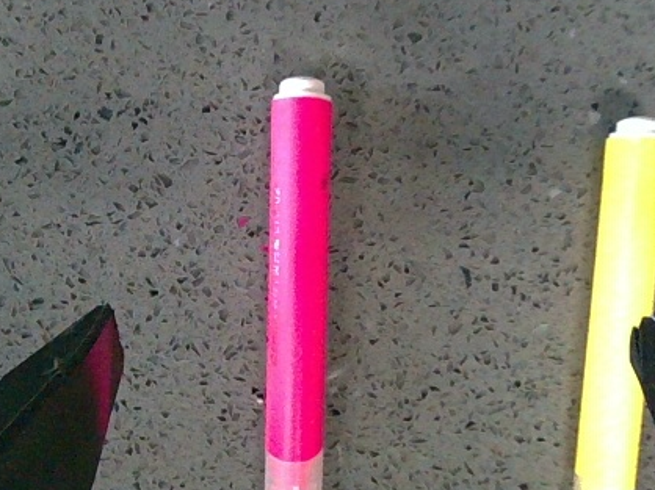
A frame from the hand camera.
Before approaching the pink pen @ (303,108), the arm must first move 0.4 in to the left and 0.4 in up.
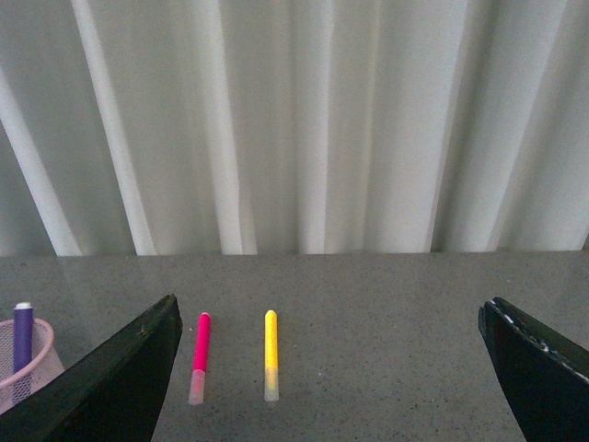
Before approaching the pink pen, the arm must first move 4.9 in to the left and 11.2 in down.
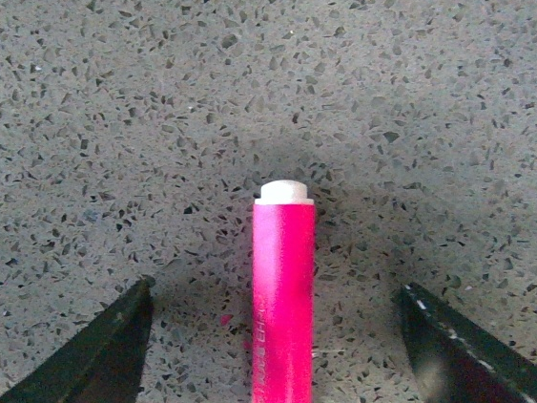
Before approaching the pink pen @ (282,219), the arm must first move 0.1 in to the right and 0.9 in up.
